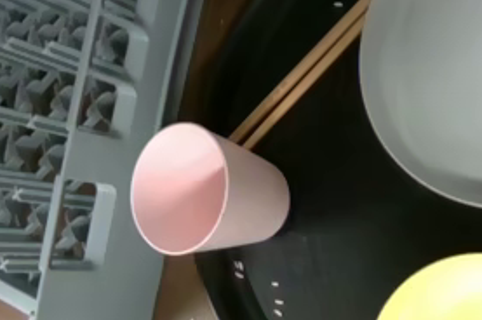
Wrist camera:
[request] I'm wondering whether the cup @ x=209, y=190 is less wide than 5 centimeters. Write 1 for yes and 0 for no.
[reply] 0
